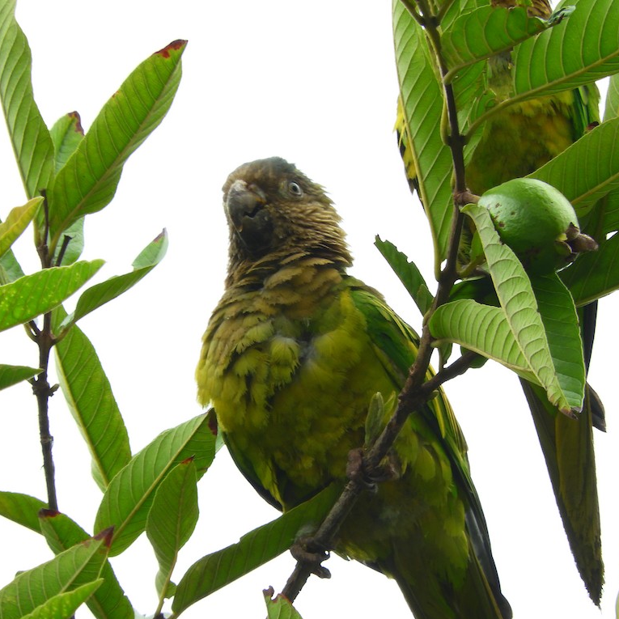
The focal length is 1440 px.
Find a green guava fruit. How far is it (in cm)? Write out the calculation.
Position in the image: (536, 223)
Endpoints: (493, 188), (576, 256)
Size in the image = √((576 − 493)² + (256 − 188)²) = 107 px
Real size ≈ 4.1 cm
Distance = focal length × real size / size in the image = 1440 × 4.1 / 107 = 55.2 cm
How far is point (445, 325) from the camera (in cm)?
58.7
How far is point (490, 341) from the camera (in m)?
0.546
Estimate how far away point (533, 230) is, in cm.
54.7
